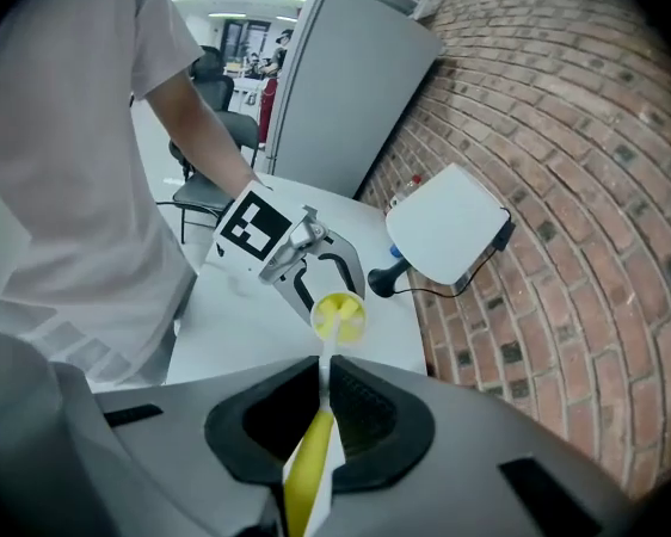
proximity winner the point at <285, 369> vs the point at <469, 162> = the point at <285, 369>
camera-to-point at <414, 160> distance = 661 millimetres
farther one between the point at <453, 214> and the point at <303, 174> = the point at <303, 174>
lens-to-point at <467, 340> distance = 371 millimetres
